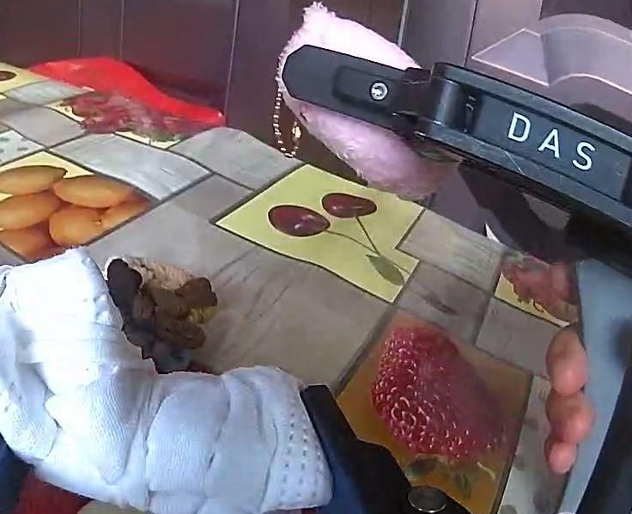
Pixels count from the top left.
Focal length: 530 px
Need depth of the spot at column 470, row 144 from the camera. Looks like 11.2 centimeters.
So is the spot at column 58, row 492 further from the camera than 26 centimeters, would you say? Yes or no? no
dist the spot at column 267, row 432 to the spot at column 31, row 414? They're about 4.3 centimeters apart.
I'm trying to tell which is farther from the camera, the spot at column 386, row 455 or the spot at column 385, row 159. The spot at column 385, row 159, by depth.
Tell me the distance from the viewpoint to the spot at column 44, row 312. Looks like 8.6 centimeters.
